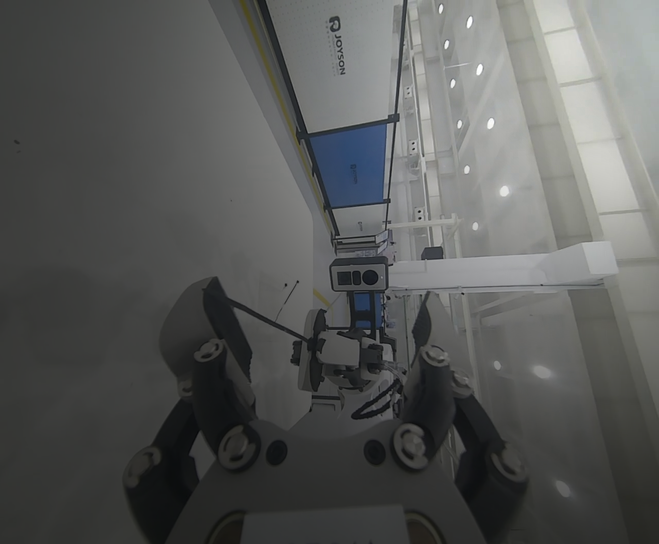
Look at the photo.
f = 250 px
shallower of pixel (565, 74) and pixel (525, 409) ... pixel (565, 74)
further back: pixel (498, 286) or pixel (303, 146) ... pixel (498, 286)
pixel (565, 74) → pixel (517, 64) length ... 124 centimetres
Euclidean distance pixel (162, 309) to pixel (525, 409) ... 540 centimetres
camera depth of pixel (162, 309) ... 21 centimetres
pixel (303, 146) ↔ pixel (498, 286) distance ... 365 centimetres
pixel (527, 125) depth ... 374 centimetres
